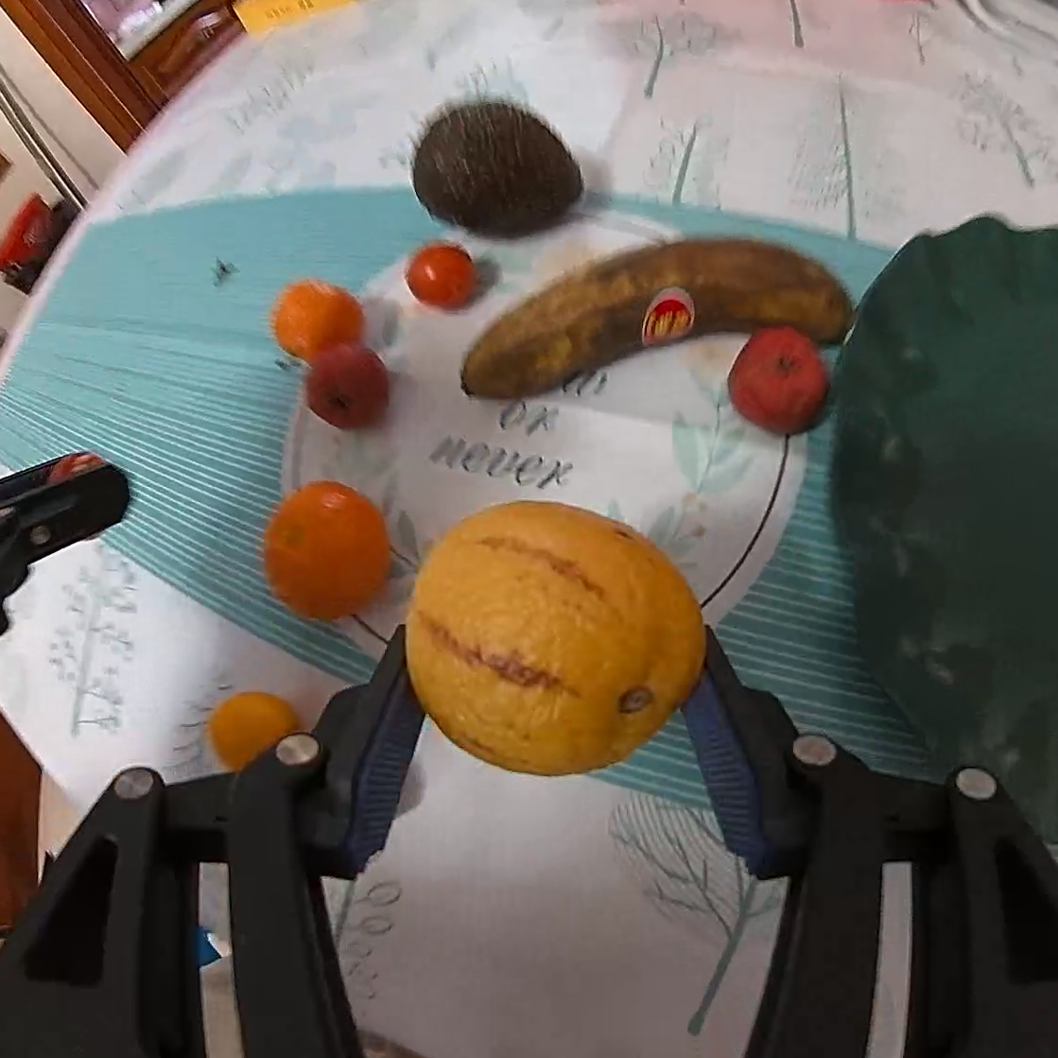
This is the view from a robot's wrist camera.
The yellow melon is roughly 50 millimeters across.
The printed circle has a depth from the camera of 197 millimeters.
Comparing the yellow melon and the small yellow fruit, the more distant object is the small yellow fruit.
